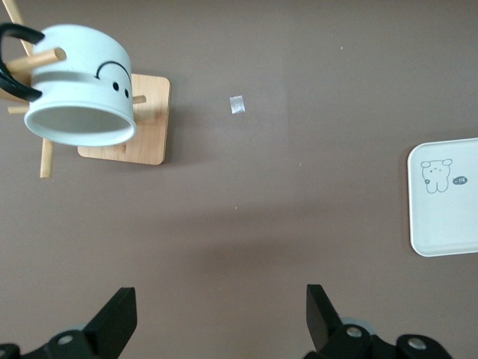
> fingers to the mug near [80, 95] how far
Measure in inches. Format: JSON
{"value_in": 8.0}
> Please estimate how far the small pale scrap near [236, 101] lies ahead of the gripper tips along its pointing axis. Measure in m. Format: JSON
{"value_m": 0.388}
